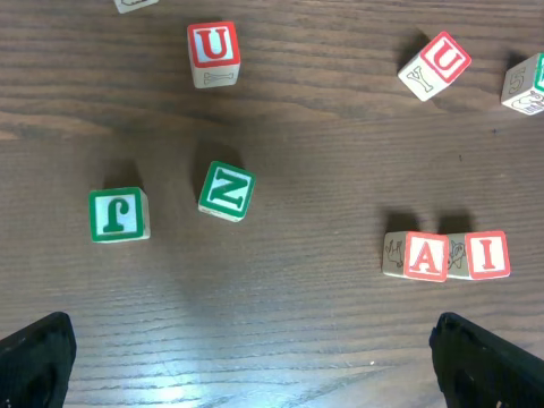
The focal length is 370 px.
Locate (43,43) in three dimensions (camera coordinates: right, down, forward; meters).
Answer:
(-0.157, -0.110, 0.242)

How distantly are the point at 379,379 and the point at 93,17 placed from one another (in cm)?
32.2

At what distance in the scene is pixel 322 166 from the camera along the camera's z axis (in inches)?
10.59

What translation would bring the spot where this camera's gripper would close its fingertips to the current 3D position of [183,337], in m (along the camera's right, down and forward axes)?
(-0.052, 0.053, 0.142)

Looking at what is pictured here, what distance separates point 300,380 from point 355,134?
0.18 m

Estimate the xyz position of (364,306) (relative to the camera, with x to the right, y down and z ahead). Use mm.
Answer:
(64, 72, 263)

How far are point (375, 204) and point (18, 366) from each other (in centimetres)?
24.1

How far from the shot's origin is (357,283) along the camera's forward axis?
0.26 m

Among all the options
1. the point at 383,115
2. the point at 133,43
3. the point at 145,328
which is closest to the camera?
the point at 145,328

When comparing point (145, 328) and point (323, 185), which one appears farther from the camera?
point (323, 185)

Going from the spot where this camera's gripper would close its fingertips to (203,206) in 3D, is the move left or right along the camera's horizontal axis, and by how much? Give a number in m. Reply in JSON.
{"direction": "left", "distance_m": 0.035}

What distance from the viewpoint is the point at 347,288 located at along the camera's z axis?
262 millimetres

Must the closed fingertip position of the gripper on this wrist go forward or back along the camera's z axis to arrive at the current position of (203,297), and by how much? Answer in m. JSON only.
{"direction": "forward", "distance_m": 0.147}

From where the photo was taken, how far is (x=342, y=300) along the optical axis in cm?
26.0

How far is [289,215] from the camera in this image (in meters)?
0.26

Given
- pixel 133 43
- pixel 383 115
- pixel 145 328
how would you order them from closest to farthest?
pixel 145 328 → pixel 133 43 → pixel 383 115

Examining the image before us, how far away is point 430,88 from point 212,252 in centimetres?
19.7

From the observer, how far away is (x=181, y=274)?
24.1cm

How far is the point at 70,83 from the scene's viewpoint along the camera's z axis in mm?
242

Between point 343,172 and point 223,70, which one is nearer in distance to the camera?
point 223,70

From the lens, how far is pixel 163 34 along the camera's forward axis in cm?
25.8

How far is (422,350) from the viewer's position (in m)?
0.27

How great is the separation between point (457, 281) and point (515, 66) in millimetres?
184

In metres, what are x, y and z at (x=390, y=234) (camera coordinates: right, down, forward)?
(0.083, 0.021, 0.265)

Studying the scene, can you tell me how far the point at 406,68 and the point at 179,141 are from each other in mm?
174

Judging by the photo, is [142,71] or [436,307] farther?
[436,307]

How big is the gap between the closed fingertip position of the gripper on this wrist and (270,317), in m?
0.16
